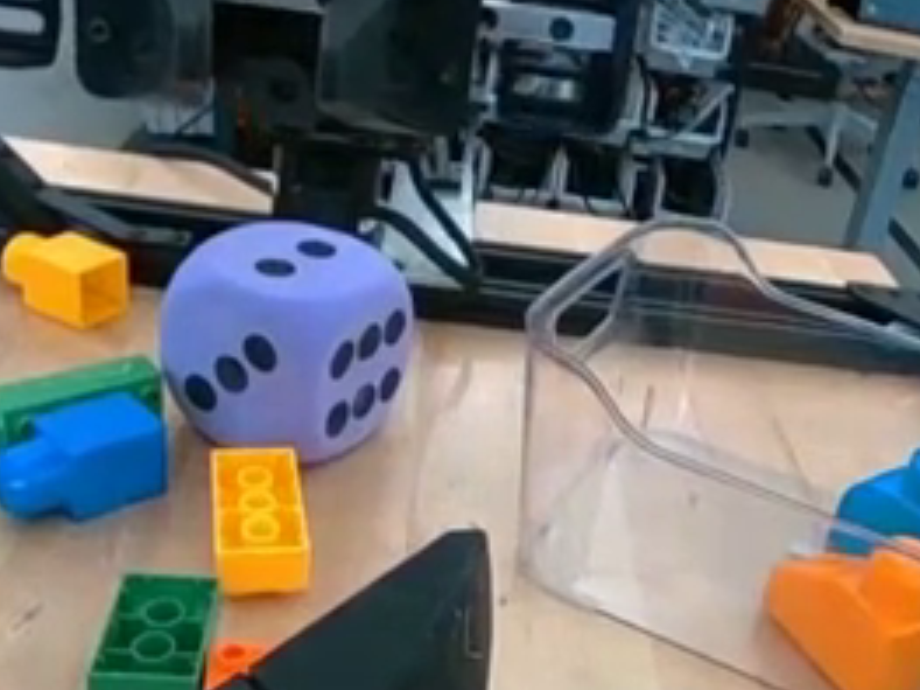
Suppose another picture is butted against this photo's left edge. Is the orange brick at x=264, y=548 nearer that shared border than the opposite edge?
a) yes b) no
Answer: a)
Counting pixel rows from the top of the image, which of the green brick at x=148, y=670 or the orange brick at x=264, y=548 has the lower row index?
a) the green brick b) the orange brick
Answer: b)
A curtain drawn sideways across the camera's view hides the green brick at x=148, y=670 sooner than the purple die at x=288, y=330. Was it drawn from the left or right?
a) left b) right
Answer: a)
